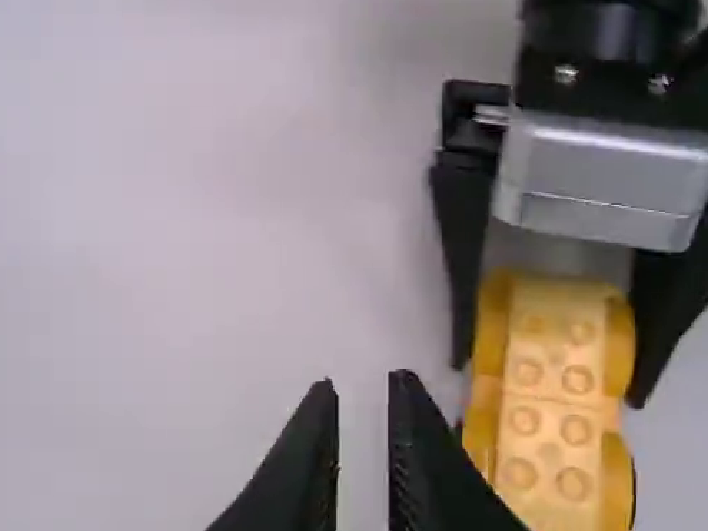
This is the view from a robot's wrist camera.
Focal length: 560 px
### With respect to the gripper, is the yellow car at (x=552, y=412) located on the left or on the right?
right

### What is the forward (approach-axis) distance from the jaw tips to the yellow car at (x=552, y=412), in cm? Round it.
6cm

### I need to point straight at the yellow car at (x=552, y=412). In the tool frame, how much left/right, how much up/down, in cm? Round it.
6cm right, 7cm down

